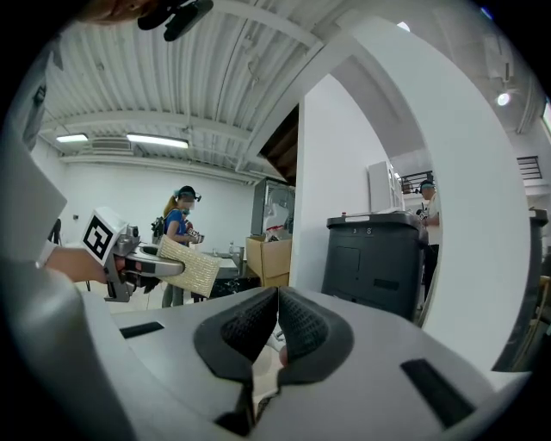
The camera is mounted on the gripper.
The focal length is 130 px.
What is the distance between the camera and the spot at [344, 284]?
~0.66m

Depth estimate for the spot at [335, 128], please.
~1.30m

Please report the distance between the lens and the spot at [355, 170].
~1.43m

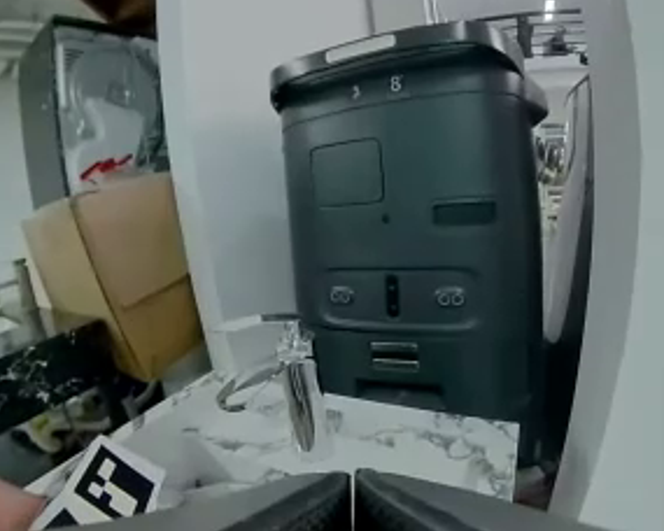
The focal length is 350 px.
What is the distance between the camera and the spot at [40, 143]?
~1.32m

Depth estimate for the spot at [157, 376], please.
~0.84m

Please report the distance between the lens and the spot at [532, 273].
~0.64m

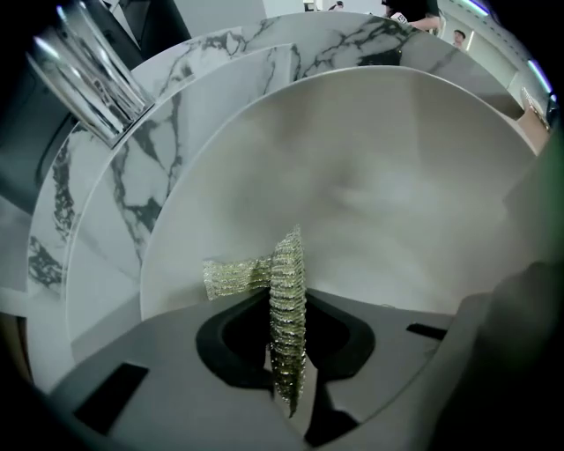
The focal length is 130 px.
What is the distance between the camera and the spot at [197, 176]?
~0.07m

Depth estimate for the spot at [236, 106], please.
~0.08m

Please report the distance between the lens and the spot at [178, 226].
~0.07m

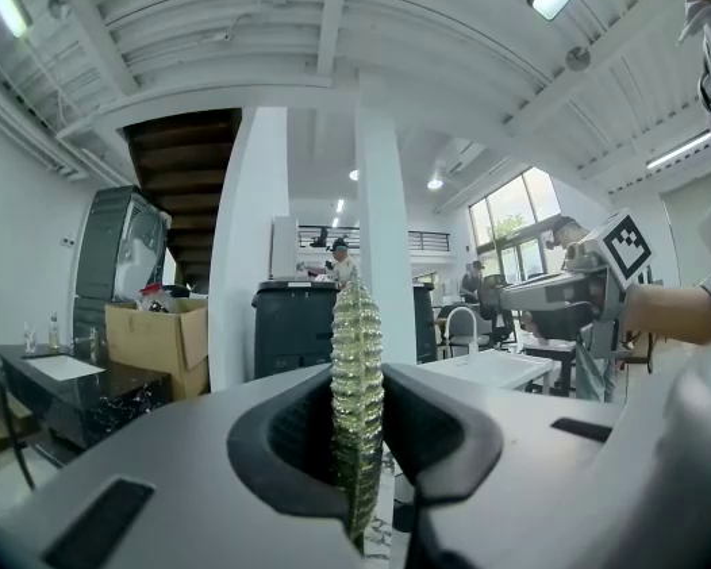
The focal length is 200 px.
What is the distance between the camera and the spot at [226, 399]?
~0.07m

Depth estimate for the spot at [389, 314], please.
~1.00m

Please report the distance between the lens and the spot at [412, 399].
~0.08m

